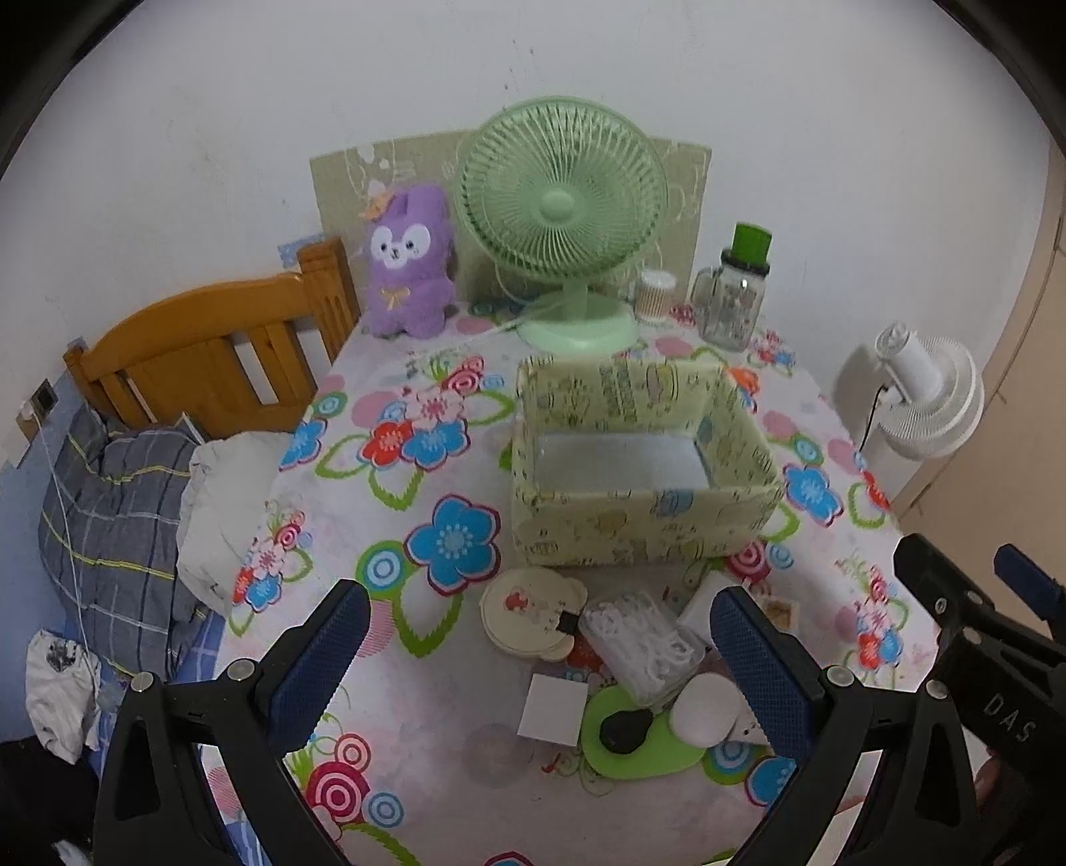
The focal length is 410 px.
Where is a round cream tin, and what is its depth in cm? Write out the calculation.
Pixel: (526, 609)
Edges: (480, 598), (559, 620)
Apparent span = √((559 − 480)² + (620 − 598)²) = 82 px
Real span ≈ 6.2 cm
Depth = focal length × real span ÷ apparent span = 410 × 6.2 ÷ 82 = 31.0 cm
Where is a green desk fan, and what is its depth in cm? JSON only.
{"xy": [566, 199], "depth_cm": 32.4}
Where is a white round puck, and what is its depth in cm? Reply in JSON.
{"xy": [706, 709], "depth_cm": 22.5}
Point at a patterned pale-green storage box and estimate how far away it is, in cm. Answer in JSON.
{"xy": [639, 525], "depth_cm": 27.1}
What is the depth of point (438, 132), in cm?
41.6
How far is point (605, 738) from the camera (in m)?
0.23
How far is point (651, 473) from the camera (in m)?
0.38
